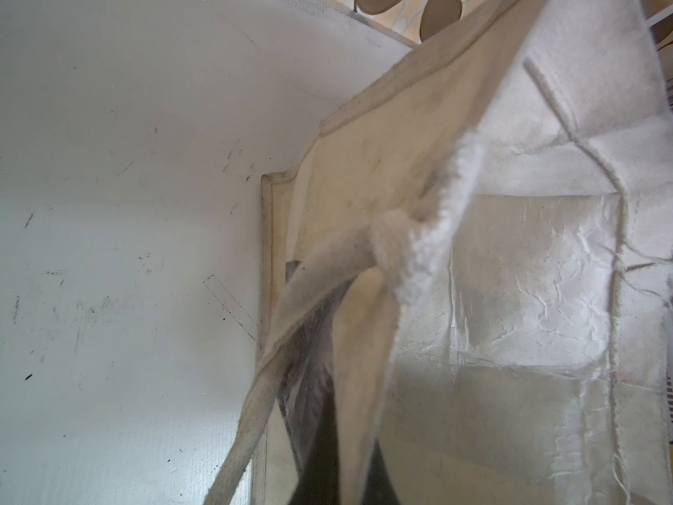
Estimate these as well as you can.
I need to know: is the spot at (224, 401) nearer the camera than the spot at (538, 229) is? No.
I want to know how far the spot at (274, 220) is from the camera. No need to be exact. Don't use digits. Thirty-three centimetres.
Work out whether the spot at (559, 405) or the spot at (247, 210) is the more distant one. The spot at (247, 210).
camera to the spot at (475, 320) distance pls
No need to be exact. Don't use digits. Twenty-eight centimetres.
What's the z-distance of the spot at (35, 322) from the camera? No need to be exact. Don't use digits. Twenty-three centimetres.
distance from the spot at (559, 405) to the spot at (247, 210)? No need to be exact. Don't use digits. Thirty-four centimetres.
